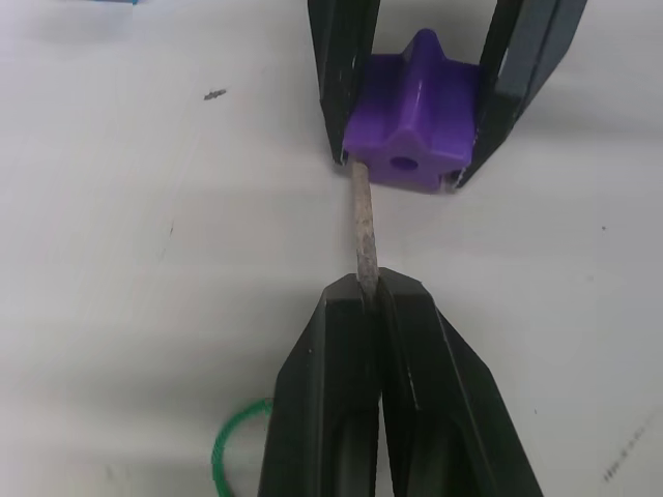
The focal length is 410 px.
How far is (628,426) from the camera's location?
0.318ft

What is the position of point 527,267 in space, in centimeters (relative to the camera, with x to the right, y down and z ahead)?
(5.2, 0.6, 10.9)

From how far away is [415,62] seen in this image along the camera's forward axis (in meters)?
0.10

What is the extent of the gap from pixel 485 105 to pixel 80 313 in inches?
4.70

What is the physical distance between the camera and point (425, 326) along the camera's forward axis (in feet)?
0.23

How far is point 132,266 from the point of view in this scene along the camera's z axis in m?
0.12

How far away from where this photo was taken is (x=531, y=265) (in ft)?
0.36

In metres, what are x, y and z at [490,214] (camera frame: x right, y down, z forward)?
(0.044, -0.009, 0.114)

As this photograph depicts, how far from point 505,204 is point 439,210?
0.02 m

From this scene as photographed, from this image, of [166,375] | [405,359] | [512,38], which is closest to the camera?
[405,359]

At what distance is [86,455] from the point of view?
10.2 centimetres

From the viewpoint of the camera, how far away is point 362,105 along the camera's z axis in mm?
103

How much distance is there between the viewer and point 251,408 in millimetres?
103

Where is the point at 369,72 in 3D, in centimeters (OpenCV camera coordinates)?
(0.9, -4.4, 10.4)

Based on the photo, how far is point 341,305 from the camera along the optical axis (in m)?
0.08

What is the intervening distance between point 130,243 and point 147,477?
0.205ft

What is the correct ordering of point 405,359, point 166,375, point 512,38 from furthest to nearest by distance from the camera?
point 166,375 → point 512,38 → point 405,359

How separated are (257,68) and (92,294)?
0.09 m

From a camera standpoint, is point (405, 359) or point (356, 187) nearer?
point (405, 359)

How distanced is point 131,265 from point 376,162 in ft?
0.25

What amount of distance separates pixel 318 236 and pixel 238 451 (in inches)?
2.31

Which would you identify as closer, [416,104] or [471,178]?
[416,104]
